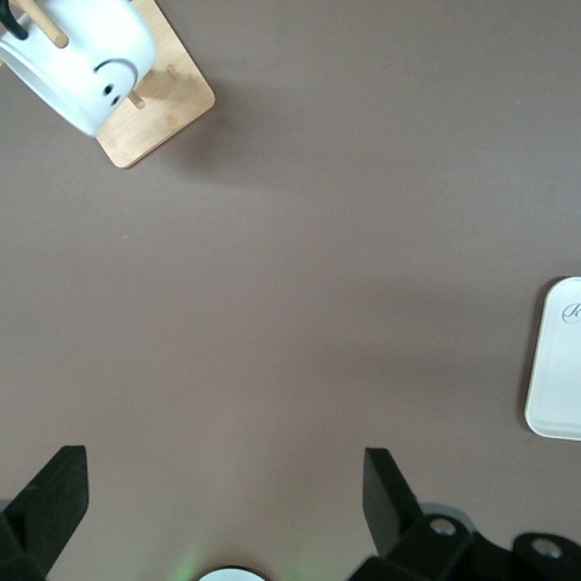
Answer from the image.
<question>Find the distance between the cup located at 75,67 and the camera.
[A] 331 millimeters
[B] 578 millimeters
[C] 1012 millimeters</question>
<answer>A</answer>
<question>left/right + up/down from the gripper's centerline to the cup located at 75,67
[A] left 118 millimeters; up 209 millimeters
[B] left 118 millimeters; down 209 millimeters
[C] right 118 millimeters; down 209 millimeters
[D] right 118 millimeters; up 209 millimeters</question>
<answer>A</answer>
